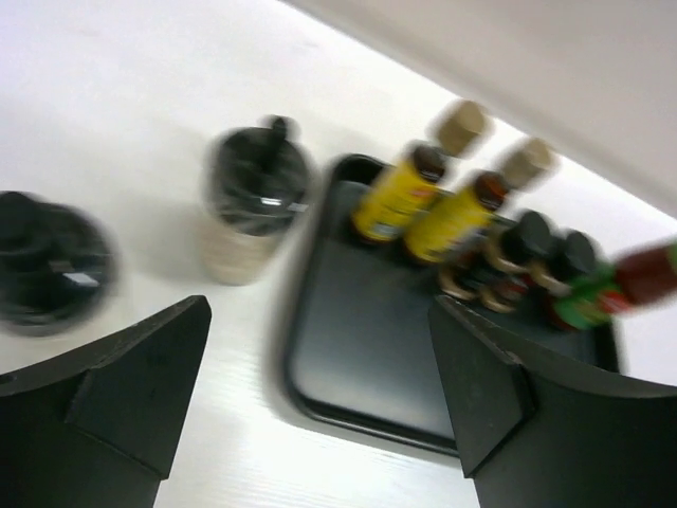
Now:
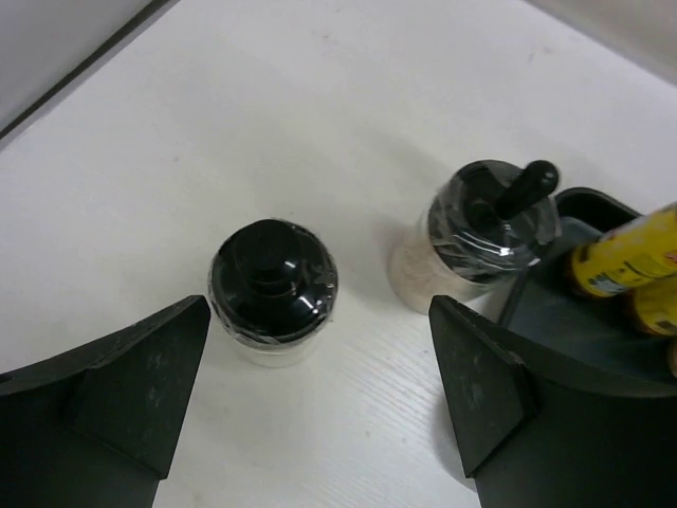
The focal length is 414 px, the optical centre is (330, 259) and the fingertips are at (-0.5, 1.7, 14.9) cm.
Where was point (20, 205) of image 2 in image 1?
out of view
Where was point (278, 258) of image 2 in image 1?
[20, 227]
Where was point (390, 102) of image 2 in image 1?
[170, 94]
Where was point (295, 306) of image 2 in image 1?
[61, 280]
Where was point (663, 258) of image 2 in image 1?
[408, 195]
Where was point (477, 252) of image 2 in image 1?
[249, 206]
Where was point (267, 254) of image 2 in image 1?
[6, 223]
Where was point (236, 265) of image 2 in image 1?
out of view
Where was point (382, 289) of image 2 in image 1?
[189, 270]
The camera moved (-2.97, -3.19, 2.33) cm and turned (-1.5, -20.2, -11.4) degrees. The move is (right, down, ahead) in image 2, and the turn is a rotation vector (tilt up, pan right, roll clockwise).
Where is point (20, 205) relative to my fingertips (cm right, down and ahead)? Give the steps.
In image 1: out of view, so can't triangulate
Depth by eye ≈ 29.0 cm
Right of the camera ≈ -22.1 cm
Down from the camera ≈ -3.8 cm
From the fingertips = (right, down, depth) - fingertips = (-22.1, -3.8, 29.0) - (-0.5, 1.7, 14.9) = (-21.6, -5.5, 14.1) cm
Is that point where the fingertips would close? no
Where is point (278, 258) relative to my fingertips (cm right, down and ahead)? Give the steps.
In image 1: (20, 227)
Lens distortion: small
Corrected for the turn = (20, 227) rotated by (1.5, 20.2, 11.4) degrees = (216, 184)
Shift in y = 184 - 258 = -74 px
Pixels from centre = 184 - 259 = -75 px
Depth = (focal length × move down - pixels from centre × move ahead) / shift = (414 × (-3.19) - (-75) × 2.33) / (-74) = (-1320.66 - (-174.75)) / (-74) = -1145.91 / (-74) = 15.5 cm
Right of the camera = (x - centre x) × depth / focal length = (278 - 330) × 15.5 / 414 = -1.9 cm
Down from the camera = (y - centre y) × depth / focal length = (258 - 259) × 15.5 / 414 = 0.0 cm
From the fingertips = (right, down, depth) - fingertips = (-1.9, 0.0, 15.5) - (-0.5, 1.7, 14.9) = (-1.4, -1.7, 0.6) cm
Is that point where the fingertips would close? no
